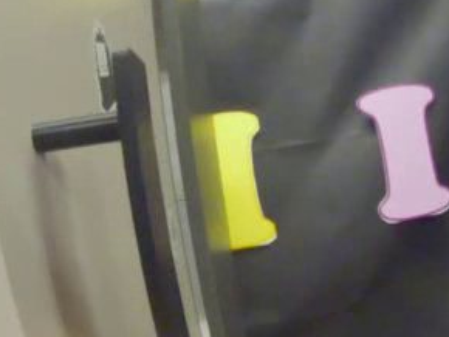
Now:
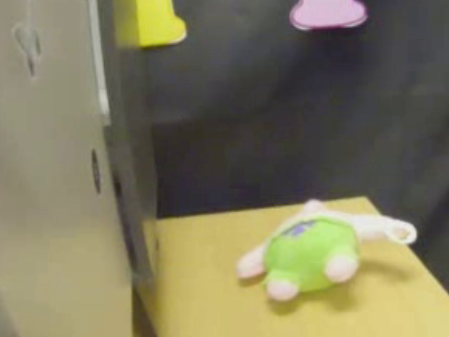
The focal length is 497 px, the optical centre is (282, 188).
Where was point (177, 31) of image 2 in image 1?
[267, 233]
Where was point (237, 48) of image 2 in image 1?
[328, 246]
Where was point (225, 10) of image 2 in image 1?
[313, 207]
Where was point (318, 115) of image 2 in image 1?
[413, 300]
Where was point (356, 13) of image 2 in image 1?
[444, 198]
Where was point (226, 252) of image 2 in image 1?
out of view
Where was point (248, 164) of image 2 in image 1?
out of view
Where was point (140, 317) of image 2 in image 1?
out of view
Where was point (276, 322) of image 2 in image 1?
out of view
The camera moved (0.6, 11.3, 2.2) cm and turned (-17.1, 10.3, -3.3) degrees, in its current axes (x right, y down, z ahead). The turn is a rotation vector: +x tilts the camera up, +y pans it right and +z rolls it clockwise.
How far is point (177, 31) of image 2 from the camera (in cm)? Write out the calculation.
Match in image 1: (267, 233)
Lens distortion: too large to triangulate
Depth by eye ≈ 69.8 cm
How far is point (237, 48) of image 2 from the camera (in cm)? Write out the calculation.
Match in image 1: (328, 246)
Lens distortion: too large to triangulate
Depth by eye ≈ 73.6 cm
